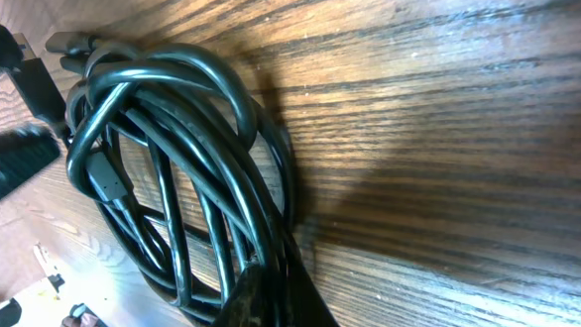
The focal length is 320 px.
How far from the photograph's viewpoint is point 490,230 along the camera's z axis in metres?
0.07

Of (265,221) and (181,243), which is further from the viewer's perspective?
(181,243)

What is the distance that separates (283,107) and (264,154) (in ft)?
0.06

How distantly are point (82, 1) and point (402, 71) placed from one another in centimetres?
13.4

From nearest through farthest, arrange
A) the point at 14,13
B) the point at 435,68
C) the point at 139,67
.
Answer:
1. the point at 435,68
2. the point at 139,67
3. the point at 14,13

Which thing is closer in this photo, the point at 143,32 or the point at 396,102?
the point at 396,102

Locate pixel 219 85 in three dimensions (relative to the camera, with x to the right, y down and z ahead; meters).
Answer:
(-0.018, -0.019, 0.079)

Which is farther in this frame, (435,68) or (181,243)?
(181,243)

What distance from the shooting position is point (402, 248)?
0.279 ft

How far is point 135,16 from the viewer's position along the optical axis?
0.11 m

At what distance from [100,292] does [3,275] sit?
391 millimetres

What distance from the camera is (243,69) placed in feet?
0.30

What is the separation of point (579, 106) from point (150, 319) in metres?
0.37

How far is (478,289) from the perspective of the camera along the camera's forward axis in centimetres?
7.7

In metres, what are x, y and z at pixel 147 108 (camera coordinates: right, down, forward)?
(-0.042, -0.016, 0.093)

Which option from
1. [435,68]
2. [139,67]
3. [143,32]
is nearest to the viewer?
[435,68]

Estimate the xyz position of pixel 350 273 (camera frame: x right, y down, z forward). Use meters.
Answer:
(0.019, 0.035, 0.102)

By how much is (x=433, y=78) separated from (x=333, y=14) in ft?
0.08

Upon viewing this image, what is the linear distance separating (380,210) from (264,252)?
32 millimetres

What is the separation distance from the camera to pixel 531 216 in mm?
62

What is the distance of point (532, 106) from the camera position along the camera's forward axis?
2.14 inches

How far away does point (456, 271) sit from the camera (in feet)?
0.26

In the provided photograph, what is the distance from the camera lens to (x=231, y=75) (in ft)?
0.26
